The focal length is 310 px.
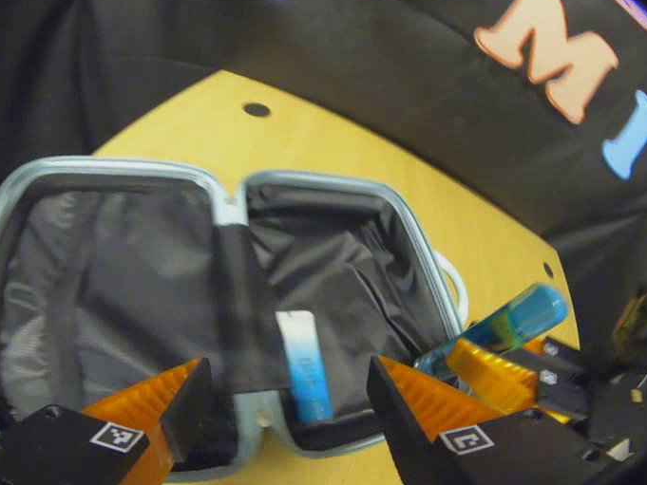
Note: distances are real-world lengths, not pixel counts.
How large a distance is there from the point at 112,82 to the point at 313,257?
0.734 meters

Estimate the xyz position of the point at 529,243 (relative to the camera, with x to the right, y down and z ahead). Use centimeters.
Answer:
(58.8, 0.3, 72.0)

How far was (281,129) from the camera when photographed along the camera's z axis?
506 millimetres

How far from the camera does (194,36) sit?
46.7cm

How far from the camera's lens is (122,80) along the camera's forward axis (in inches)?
21.03

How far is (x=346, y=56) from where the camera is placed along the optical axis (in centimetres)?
48.5

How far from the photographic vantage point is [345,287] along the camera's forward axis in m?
0.340

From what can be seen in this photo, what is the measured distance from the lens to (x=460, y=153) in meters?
0.624

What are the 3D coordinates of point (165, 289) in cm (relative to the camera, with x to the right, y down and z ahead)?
(-12.7, 4.3, 22.0)

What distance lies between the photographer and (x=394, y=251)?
382 millimetres

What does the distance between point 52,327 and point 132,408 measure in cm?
15.5

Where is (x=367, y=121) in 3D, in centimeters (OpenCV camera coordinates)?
(10.0, -29.8, 61.3)

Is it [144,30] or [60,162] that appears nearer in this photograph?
[60,162]

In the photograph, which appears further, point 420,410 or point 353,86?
point 353,86

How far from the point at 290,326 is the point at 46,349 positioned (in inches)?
8.75

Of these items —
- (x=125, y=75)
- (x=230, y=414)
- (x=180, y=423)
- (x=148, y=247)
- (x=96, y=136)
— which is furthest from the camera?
(x=96, y=136)

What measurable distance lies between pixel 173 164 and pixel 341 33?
44.0cm

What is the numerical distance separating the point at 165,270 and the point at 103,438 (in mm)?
196

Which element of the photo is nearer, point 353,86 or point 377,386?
point 377,386

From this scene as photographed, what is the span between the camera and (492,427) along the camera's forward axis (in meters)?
0.066

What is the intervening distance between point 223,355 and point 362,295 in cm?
18.6

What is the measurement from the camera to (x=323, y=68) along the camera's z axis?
0.518 m

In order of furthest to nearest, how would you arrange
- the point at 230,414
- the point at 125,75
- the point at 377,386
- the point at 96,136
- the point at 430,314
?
the point at 96,136 > the point at 125,75 > the point at 430,314 > the point at 230,414 > the point at 377,386
